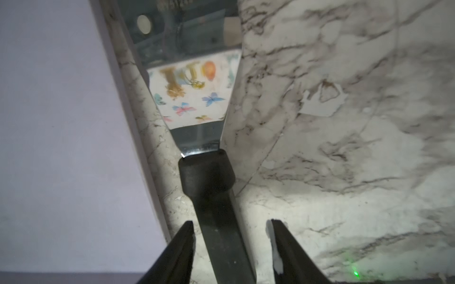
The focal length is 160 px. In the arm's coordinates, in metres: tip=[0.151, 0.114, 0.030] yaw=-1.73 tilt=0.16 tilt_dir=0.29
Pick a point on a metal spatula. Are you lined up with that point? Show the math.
Metal spatula: pixel (180, 74)
Where the gripper would land: (230, 227)
Gap right in the image: about -0.022 m
Gap up in the image: about 0.082 m
Image right, in the arm's axes = (cos(yaw), sin(yaw)) = (cos(-1.73), sin(-1.73)) = (-0.159, -0.987)
Image up, in the arm's axes = (-sin(yaw), cos(yaw)) = (0.987, -0.159)
Move = gap right * image right + gap up * image up = -0.022 * (-0.159, -0.987) + 0.082 * (0.987, -0.159) = (0.084, 0.009) m
Target = tip + move = (0.151, 0.114) + (0.084, 0.009) = (0.235, 0.123) m
Length of the move = sqrt(0.084^2 + 0.009^2) = 0.084 m
Lined up (within 0.02 m)? 0.084 >= 0.02, so no
